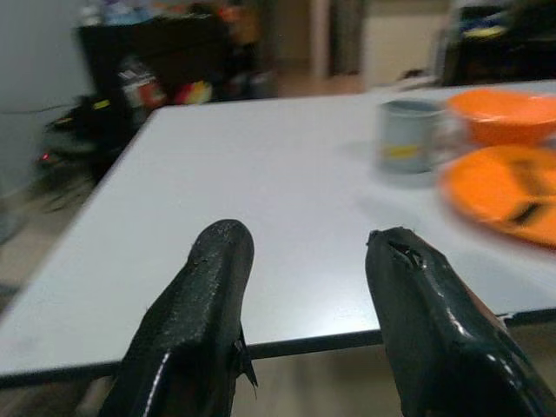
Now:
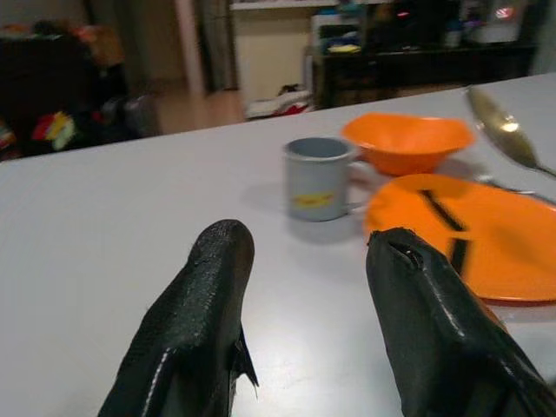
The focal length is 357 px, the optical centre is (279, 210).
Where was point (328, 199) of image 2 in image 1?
[410, 153]
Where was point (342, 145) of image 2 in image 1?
[432, 107]
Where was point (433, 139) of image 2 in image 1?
[543, 116]
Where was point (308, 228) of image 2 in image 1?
[388, 177]
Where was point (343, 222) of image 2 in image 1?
[421, 176]
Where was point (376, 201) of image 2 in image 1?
[458, 164]
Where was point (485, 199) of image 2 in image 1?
out of view
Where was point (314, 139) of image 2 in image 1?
[407, 100]
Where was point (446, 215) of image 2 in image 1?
[530, 182]
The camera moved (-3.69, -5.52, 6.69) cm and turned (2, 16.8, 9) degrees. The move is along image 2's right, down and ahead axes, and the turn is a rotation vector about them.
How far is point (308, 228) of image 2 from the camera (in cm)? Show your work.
Match in image 1: (388, 177)
Lens distortion: small
With the camera's turn undone = (388, 177) rotated by (-2, -16.8, -9) degrees = (275, 183)
Parallax in y = 183 - 228 = -45 px
Pixels from centre = 183 - 210 = -27 px
Depth = (focal length × move down - pixels from centre × move ahead) / parallax = (357 × (-5.52) - (-27) × 6.69) / (-45) = (-1970.64 - (-180.63)) / (-45) = -1790.01 / (-45) = 39.8 cm
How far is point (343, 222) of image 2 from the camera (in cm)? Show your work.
Match in image 1: (421, 176)
Lens distortion: small
With the camera's turn undone = (421, 176) rotated by (-2, -16.8, -9) degrees = (304, 178)
Parallax in y = 178 - 222 = -44 px
Pixels from centre = 178 - 210 = -32 px
Depth = (focal length × move down - pixels from centre × move ahead) / parallax = (357 × (-5.52) - (-32) × 6.69) / (-44) = (-1970.64 - (-214.08)) / (-44) = -1756.56 / (-44) = 39.9 cm
